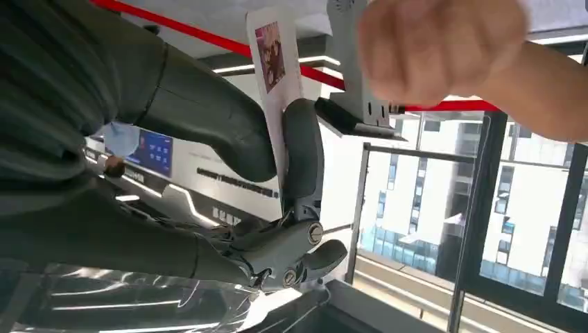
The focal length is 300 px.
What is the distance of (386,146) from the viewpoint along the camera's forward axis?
12.206 feet

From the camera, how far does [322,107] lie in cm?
119.6

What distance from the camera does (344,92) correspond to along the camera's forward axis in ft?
3.929

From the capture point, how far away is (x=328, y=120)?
3.637ft

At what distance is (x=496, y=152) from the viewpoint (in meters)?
2.748
